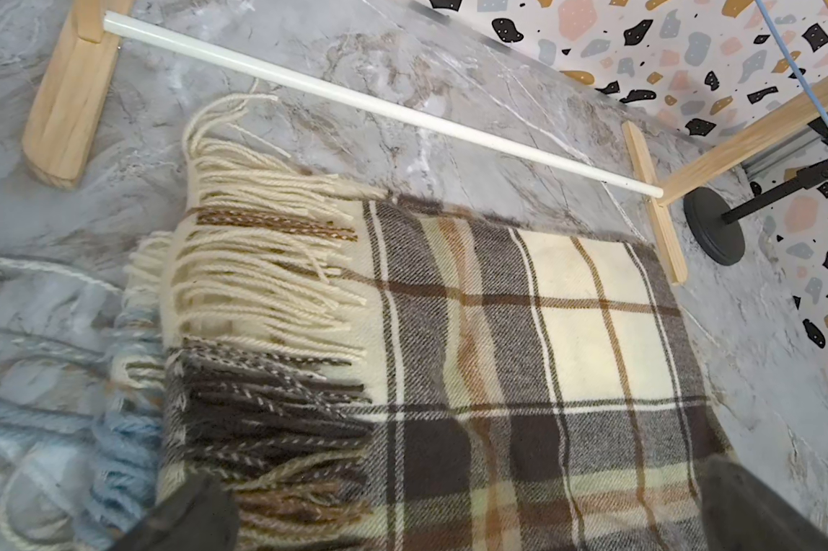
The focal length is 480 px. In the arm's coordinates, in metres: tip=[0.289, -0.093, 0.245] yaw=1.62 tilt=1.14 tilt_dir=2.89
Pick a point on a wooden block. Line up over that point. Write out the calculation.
Wooden block: pixel (66, 112)
Where the gripper would land: (255, 531)
Error right in the image ~ -0.145 m
Error up in the image ~ 0.195 m
Image right, in the arm's axes = (cos(yaw), sin(yaw)) = (cos(1.62), sin(1.62)) = (-0.049, 0.999)
Image up, in the arm's axes = (-sin(yaw), cos(yaw)) = (-0.999, -0.049)
Move = error right * image right + error up * image up = -0.145 * (-0.049, 0.999) + 0.195 * (-0.999, -0.049) = (-0.188, -0.154) m
New position = tip + move = (0.289, -0.093) + (-0.188, -0.154) = (0.101, -0.247) m
Distance to move = sqrt((-0.188)**2 + (-0.154)**2) = 0.243 m
Lined up to begin with (within 0.02 m)? 0.243 >= 0.02, so no
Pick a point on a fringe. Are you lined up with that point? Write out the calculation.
Fringe: pixel (244, 270)
Where the gripper would land: (255, 531)
Error right in the image ~ -0.033 m
Error up in the image ~ 0.114 m
Image right, in the arm's axes = (cos(yaw), sin(yaw)) = (cos(1.62), sin(1.62)) = (-0.049, 0.999)
Image up, in the arm's axes = (-sin(yaw), cos(yaw)) = (-0.999, -0.049)
Move = error right * image right + error up * image up = -0.033 * (-0.049, 0.999) + 0.114 * (-0.999, -0.049) = (-0.112, -0.039) m
New position = tip + move = (0.289, -0.093) + (-0.112, -0.039) = (0.177, -0.132) m
Distance to move = sqrt((-0.112)**2 + (-0.039)**2) = 0.119 m
Lined up (within 0.02 m)? 0.119 >= 0.02, so no
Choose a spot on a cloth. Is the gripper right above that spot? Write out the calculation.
Cloth: pixel (436, 396)
Where the gripper would land: (255, 531)
Error right in the image ~ 0.092 m
Error up in the image ~ 0.069 m
Image right, in the arm's axes = (cos(yaw), sin(yaw)) = (cos(1.62), sin(1.62)) = (-0.049, 0.999)
Image up, in the arm's axes = (-sin(yaw), cos(yaw)) = (-0.999, -0.049)
Move = error right * image right + error up * image up = 0.092 * (-0.049, 0.999) + 0.069 * (-0.999, -0.049) = (-0.073, 0.089) m
New position = tip + move = (0.289, -0.093) + (-0.073, 0.089) = (0.216, -0.004) m
Distance to move = sqrt((-0.073)**2 + 0.089**2) = 0.115 m
Lined up (within 0.02 m)? 0.115 >= 0.02, so no
